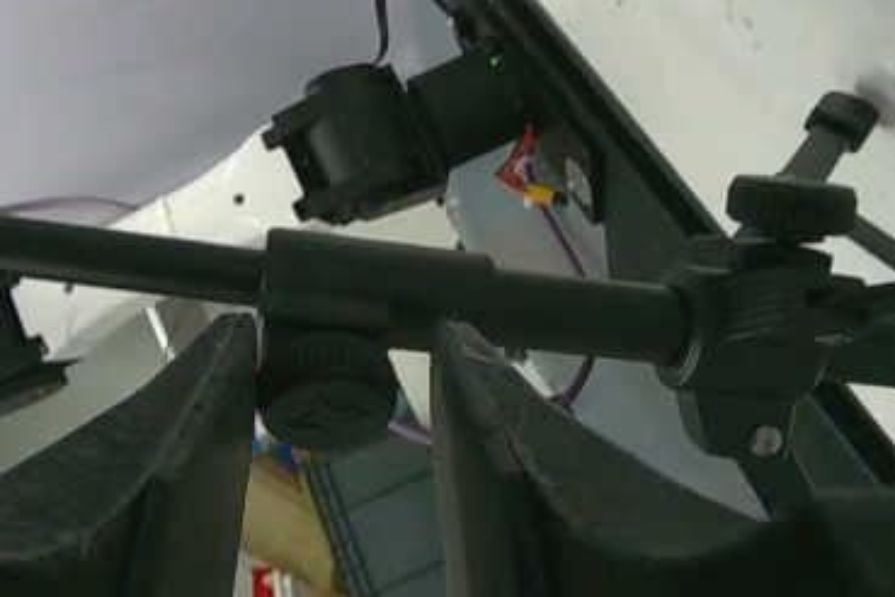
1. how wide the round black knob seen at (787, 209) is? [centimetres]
About 1.2 cm.
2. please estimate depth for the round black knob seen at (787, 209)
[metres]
About 0.177 m.
